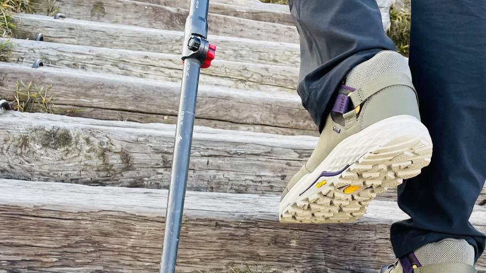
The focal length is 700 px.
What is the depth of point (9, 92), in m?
1.57
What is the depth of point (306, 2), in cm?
98.0
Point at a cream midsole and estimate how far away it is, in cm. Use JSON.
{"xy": [364, 147], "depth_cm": 92.4}
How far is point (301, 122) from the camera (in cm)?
175.8
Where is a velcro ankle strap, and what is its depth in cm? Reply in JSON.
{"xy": [380, 86], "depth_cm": 93.7}
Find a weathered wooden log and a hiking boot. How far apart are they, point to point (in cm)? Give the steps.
Weathered wooden log: pixel (126, 98), depth ≈ 162.7 cm
Hiking boot: pixel (362, 145), depth ≈ 92.7 cm
Gap in the image plane ≈ 47.8 cm
Depth gap = 162.7 - 92.7 = 70.0 cm
Straight-line distance = √(gap in the image plane² + depth gap²) = √(47.8² + 70.0²) = 84.8 cm
